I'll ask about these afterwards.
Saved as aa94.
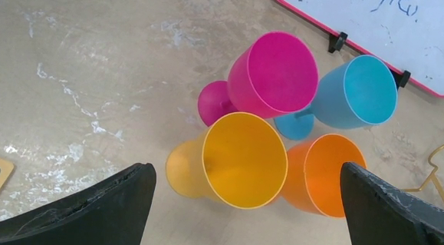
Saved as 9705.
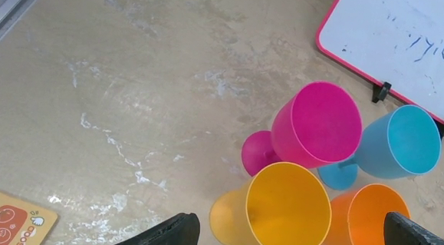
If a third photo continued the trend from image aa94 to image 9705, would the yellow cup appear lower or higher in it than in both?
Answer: lower
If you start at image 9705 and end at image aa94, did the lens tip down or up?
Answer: down
